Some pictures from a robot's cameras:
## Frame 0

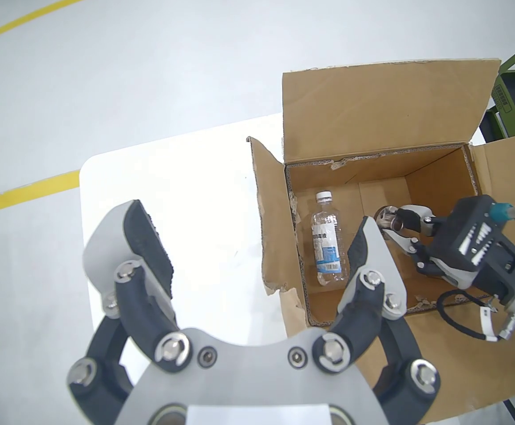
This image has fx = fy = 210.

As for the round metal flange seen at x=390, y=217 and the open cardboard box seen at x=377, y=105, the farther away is the round metal flange.
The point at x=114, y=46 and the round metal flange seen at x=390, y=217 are 180.9 centimetres apart.
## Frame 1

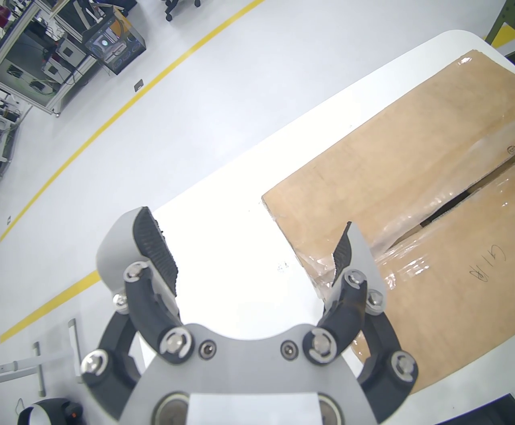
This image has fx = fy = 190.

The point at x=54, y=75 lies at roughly 207.6 centimetres from the camera.
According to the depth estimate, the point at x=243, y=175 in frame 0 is 48.7 centimetres from the camera.
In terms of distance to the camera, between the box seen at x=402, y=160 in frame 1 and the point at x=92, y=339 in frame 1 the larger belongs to the point at x=92, y=339 in frame 1.
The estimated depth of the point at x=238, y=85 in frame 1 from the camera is 136.1 centimetres.
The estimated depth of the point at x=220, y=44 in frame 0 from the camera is 125.3 centimetres.
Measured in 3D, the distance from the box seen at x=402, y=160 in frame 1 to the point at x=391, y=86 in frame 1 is 30.1 centimetres.
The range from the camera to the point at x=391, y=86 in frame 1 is 37.4 centimetres.
